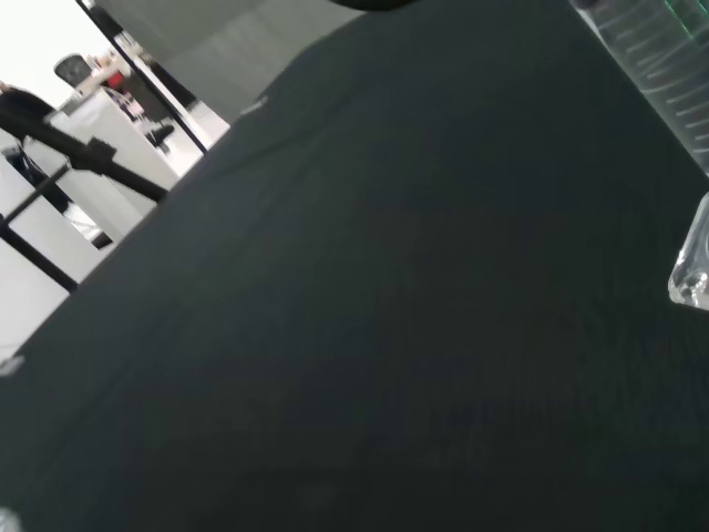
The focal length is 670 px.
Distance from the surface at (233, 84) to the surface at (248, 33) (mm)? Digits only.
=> 223
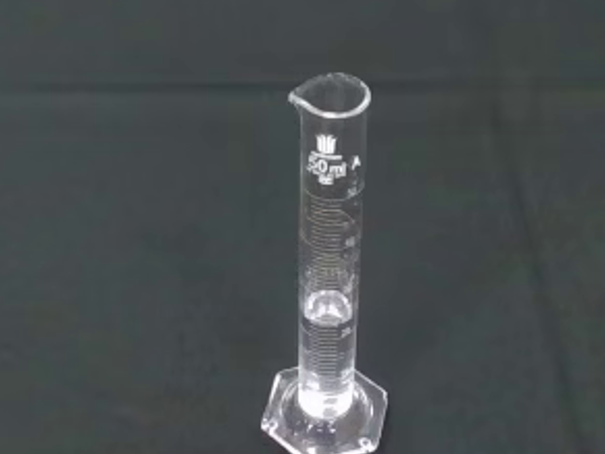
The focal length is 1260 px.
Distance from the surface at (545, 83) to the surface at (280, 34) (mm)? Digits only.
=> 178
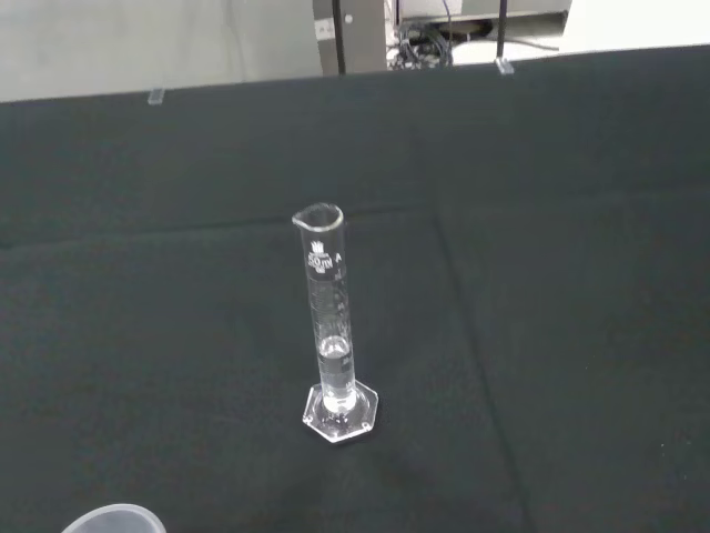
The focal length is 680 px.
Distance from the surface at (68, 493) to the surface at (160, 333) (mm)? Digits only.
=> 159
